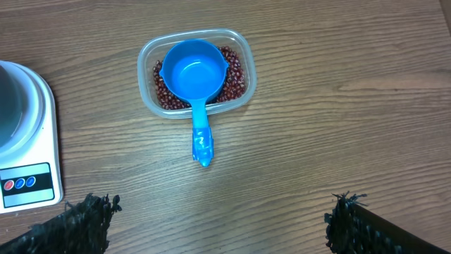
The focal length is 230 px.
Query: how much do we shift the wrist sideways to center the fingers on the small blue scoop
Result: left 0.049 metres
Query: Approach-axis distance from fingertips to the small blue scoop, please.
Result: 0.285 metres
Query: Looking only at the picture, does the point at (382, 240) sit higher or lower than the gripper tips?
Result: lower
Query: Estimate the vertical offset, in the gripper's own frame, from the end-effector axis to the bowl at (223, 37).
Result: up 0.050 metres
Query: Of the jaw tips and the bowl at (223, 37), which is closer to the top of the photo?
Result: the bowl at (223, 37)
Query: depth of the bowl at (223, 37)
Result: 0.336 metres
